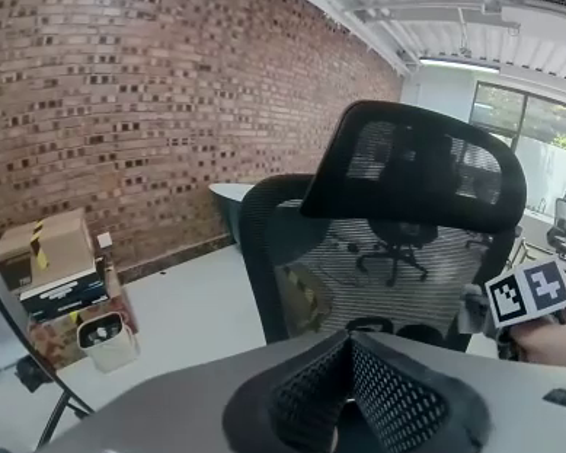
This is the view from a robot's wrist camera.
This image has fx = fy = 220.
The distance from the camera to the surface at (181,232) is 67.9 in.
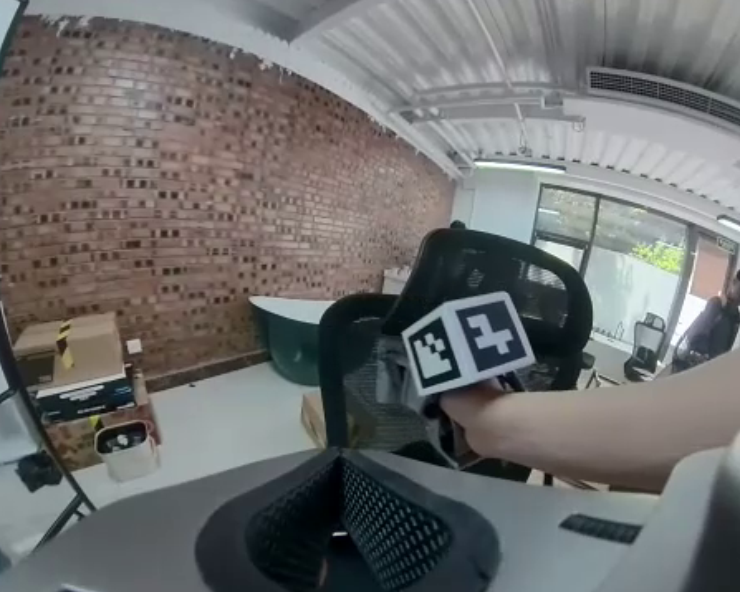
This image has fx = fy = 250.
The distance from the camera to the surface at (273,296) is 72.9 in.
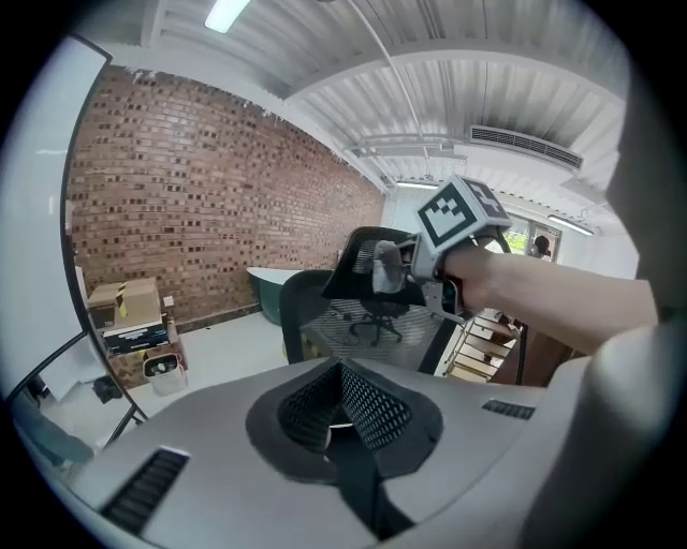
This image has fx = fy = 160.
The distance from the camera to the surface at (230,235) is 53.2 in.
